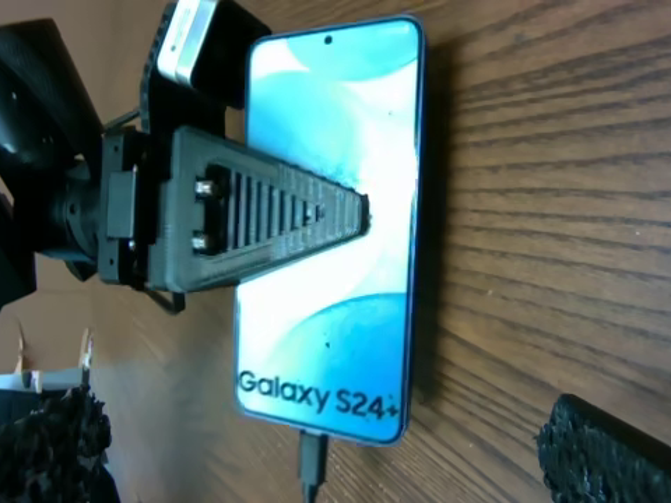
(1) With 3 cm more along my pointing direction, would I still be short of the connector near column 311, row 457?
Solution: yes
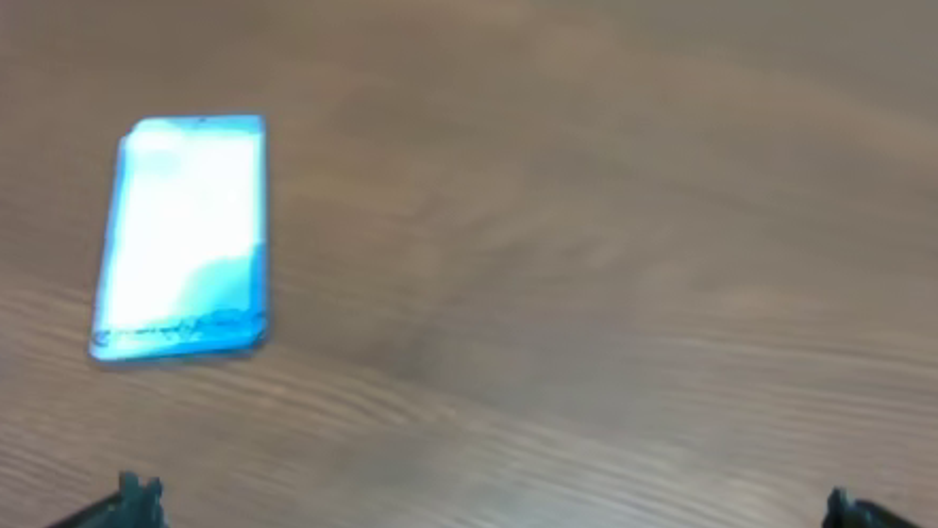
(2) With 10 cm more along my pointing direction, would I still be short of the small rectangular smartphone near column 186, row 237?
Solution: yes
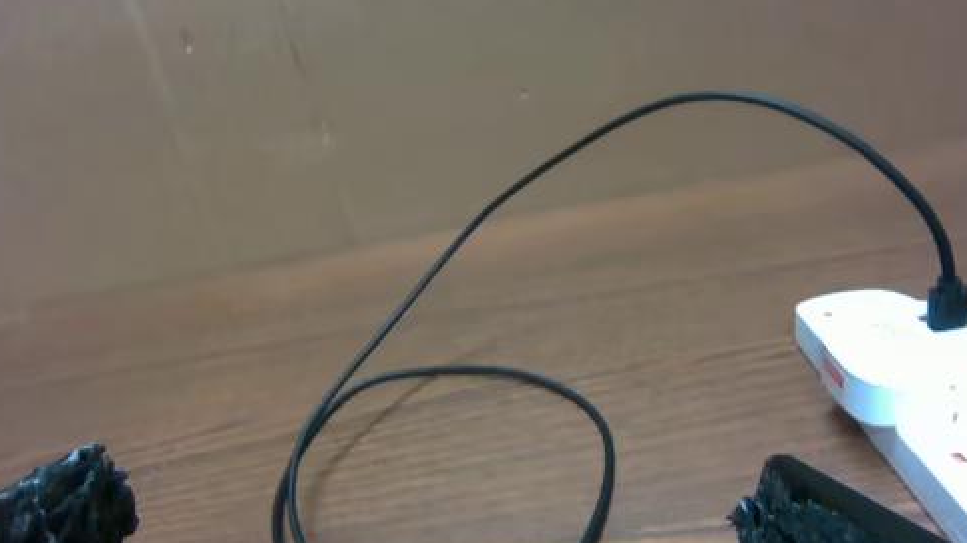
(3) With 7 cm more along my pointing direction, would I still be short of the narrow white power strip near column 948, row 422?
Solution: yes
